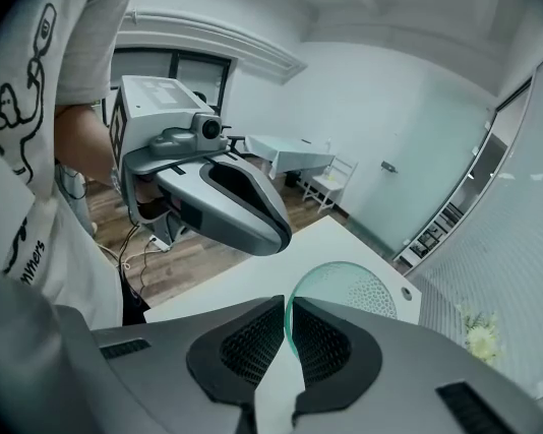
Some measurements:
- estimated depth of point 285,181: 2.654 m
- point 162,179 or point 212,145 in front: point 162,179
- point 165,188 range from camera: 0.100 m
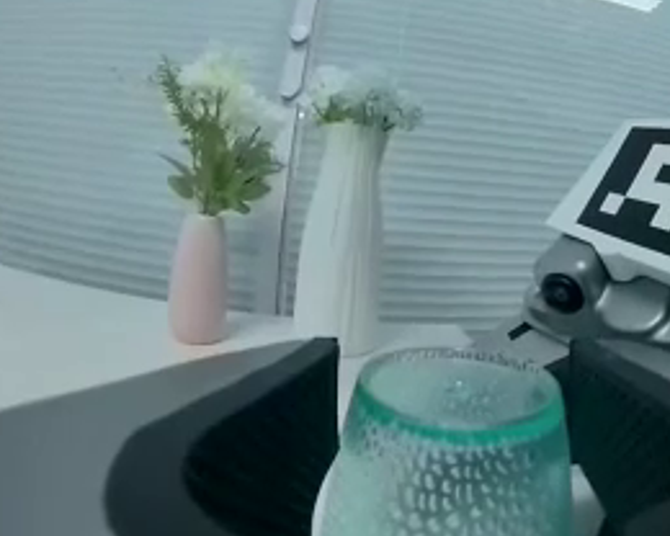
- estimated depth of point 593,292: 0.125 m
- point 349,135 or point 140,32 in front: point 349,135
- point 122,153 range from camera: 0.629 m
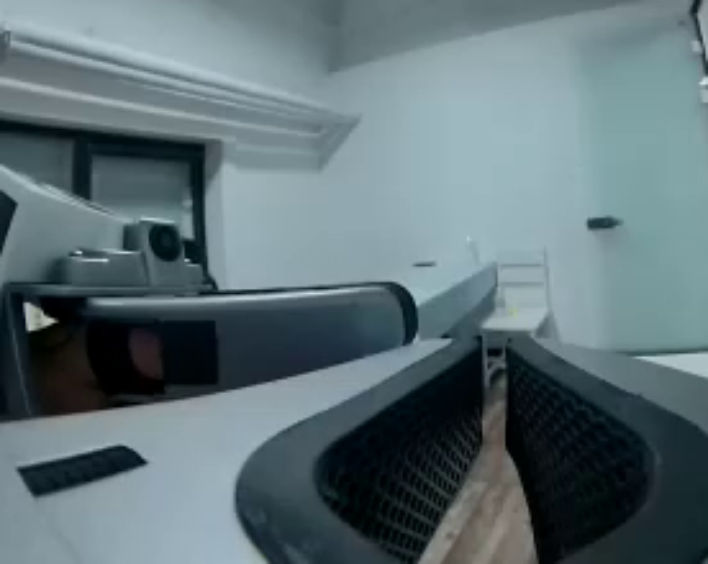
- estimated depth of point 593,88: 1.849 m
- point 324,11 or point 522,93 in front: point 522,93
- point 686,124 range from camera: 1.543 m
